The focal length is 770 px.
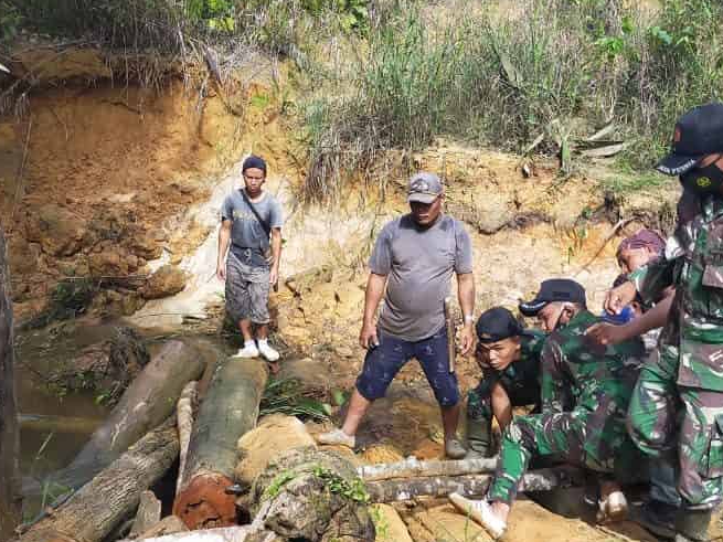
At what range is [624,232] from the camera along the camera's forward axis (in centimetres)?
808

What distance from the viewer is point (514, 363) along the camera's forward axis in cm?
444

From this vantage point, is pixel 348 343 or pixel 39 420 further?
pixel 348 343

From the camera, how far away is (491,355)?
4.25m

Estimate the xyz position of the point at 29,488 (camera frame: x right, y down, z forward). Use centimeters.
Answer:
(-205, 136, 480)

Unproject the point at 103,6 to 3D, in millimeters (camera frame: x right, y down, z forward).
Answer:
(-3077, -3154, 9703)

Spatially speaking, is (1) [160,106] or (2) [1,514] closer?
(2) [1,514]

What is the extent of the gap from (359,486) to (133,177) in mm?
7972

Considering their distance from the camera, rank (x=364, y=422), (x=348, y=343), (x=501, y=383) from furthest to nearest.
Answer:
(x=348, y=343)
(x=364, y=422)
(x=501, y=383)

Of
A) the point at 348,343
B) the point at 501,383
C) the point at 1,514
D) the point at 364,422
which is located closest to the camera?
the point at 1,514

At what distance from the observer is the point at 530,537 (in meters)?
3.35

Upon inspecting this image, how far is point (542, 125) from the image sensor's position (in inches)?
355

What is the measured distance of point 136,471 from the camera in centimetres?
461

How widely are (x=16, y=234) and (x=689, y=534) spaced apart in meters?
8.49

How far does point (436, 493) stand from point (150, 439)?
2.17 metres

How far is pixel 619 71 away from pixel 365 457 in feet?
21.3

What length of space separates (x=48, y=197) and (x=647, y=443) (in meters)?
8.37

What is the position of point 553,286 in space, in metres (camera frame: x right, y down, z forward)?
(1.15, 0.10, 4.50)

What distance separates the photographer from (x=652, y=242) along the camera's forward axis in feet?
16.8

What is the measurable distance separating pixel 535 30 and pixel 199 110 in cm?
428

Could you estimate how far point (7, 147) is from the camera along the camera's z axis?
386 inches

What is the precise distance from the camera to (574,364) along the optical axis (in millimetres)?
3888

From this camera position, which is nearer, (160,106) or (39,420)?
(39,420)
